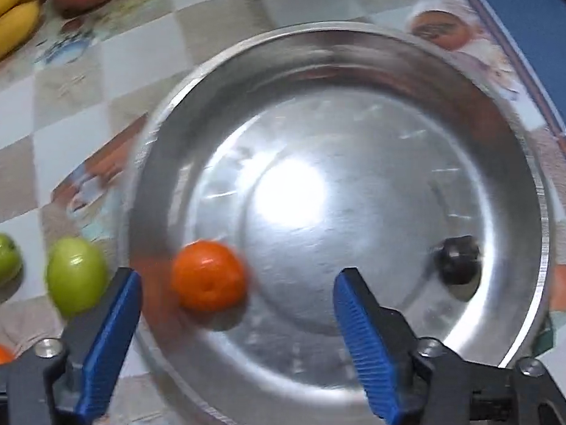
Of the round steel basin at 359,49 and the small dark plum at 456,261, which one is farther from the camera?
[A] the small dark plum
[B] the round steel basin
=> B
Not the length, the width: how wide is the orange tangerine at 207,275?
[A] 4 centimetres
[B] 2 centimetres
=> A
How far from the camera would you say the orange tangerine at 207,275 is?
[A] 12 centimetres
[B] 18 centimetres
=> B
